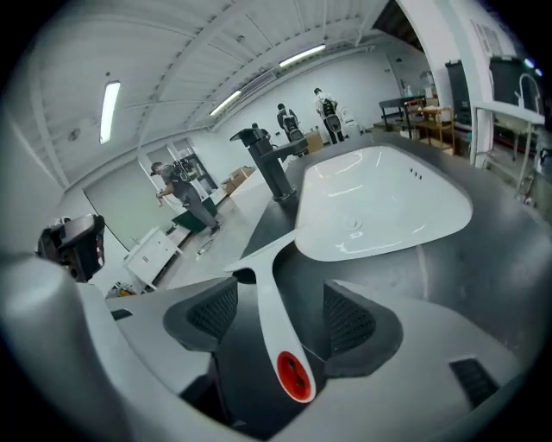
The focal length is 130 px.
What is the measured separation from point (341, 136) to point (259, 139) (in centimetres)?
382.0

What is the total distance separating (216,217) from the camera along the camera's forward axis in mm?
3297

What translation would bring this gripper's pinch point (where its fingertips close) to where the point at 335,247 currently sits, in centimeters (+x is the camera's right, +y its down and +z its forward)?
(8.9, -0.9, 6.9)

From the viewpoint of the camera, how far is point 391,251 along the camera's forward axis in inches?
4.79

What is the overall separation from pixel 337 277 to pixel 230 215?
2.94 metres

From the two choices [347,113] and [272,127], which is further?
[272,127]

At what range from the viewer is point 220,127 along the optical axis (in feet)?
14.33

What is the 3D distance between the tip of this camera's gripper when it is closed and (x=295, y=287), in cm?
6.0

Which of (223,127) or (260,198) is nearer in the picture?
(260,198)

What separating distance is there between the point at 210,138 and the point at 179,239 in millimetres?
3874

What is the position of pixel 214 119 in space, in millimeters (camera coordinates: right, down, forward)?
(-2437, -3750, 4066)

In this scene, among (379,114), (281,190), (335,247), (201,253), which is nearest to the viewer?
(335,247)

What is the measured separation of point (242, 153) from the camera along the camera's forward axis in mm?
4845

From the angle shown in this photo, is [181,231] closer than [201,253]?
No

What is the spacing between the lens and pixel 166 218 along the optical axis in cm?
284.2

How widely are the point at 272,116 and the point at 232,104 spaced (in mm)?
1478

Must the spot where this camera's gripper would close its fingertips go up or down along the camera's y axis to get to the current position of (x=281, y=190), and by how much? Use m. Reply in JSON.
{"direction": "up", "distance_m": 0.122}

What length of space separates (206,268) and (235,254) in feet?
1.72

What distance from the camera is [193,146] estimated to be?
3771mm

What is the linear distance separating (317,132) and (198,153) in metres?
4.00

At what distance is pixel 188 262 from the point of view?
6.830ft

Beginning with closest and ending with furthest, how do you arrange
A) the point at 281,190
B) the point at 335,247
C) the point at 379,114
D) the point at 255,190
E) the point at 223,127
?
the point at 335,247
the point at 281,190
the point at 255,190
the point at 379,114
the point at 223,127

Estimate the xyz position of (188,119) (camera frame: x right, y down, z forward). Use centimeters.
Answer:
(-280.8, -306.5, 307.2)

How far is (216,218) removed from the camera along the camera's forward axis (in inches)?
125.10

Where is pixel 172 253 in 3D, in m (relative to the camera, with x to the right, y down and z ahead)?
(-2.319, 0.814, 2.388)

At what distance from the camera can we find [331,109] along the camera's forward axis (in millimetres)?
2411

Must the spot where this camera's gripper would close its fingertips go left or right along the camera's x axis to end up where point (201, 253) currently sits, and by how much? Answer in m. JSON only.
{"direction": "left", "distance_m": 1.358}
